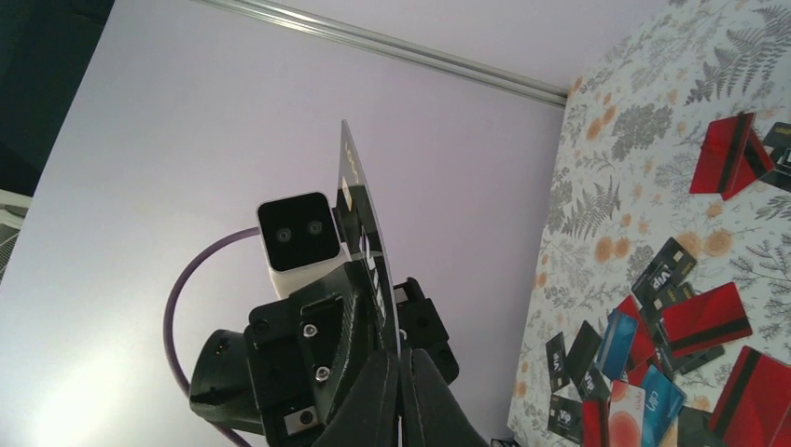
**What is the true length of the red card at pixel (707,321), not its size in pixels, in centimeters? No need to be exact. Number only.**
8

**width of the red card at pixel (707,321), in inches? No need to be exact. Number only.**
2

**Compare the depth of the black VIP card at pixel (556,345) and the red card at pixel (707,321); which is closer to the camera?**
red card

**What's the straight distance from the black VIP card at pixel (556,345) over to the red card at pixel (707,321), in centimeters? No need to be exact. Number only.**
28

